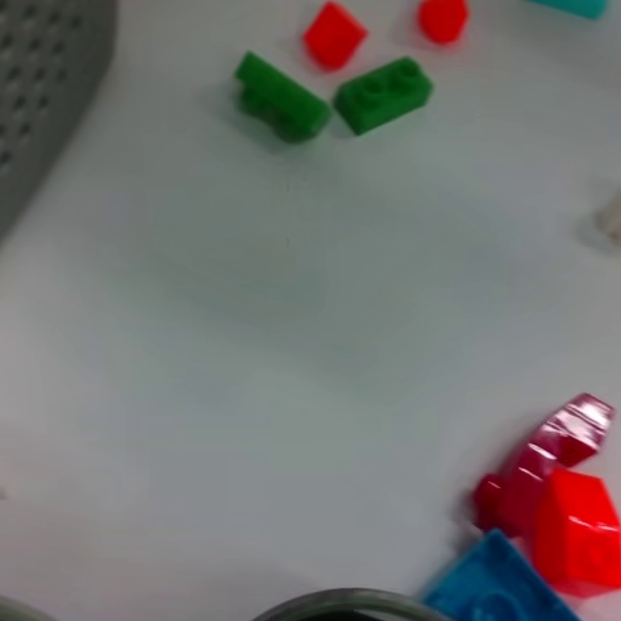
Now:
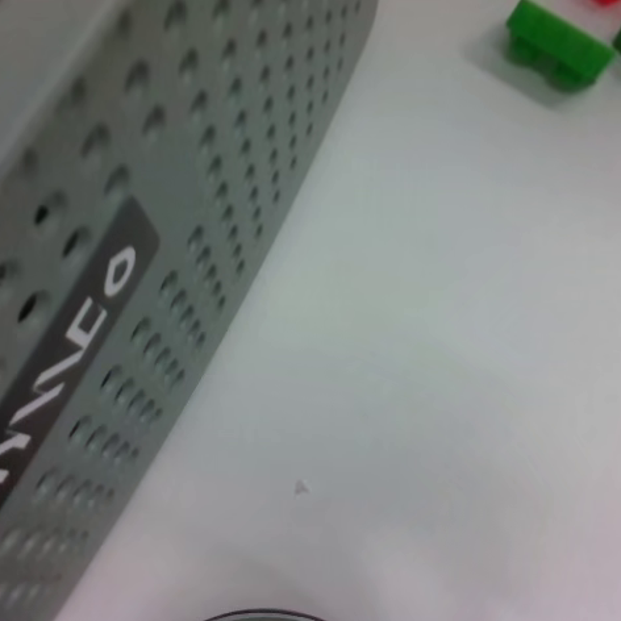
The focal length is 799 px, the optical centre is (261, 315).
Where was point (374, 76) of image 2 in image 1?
[113, 112]
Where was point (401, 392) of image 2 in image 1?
[116, 405]
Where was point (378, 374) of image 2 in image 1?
[94, 387]
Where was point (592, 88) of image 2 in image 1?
[313, 141]
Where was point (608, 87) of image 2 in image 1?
[327, 141]
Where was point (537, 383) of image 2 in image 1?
[250, 397]
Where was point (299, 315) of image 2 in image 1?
[16, 327]
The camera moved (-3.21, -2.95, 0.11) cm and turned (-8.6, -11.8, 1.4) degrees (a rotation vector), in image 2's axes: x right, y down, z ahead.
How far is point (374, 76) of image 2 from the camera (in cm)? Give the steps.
Match in image 1: (113, 112)
Lens distortion: small
With the camera's turn undone = (113, 112) rotated by (8.6, 11.8, -1.4) degrees = (270, -15)
Parallax in x = 270 - 374 = -104 px
Pixels from centre = 270 - 261 = 9 px
Depth = (focal length * move right - pixels from centre * move ahead) / parallax = (799 * (-3.21) - 9 * 0.11) / (-104) = (-2564.79 - 0.99) / (-104) = -2565.78 / (-104) = 24.7 cm
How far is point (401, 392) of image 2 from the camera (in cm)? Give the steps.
Match in image 1: (116, 405)
Lens distortion: small
With the camera's turn undone = (116, 405) rotated by (8.6, 11.8, -1.4) degrees = (283, 285)
Parallax in x = 283 - 401 = -118 px
Pixels from centre = 283 - 261 = 22 px
Depth = (focal length * move right - pixels from centre * move ahead) / parallax = (799 * (-3.21) - 22 * 0.11) / (-118) = (-2564.79 - 2.42) / (-118) = -2567.21 / (-118) = 21.8 cm
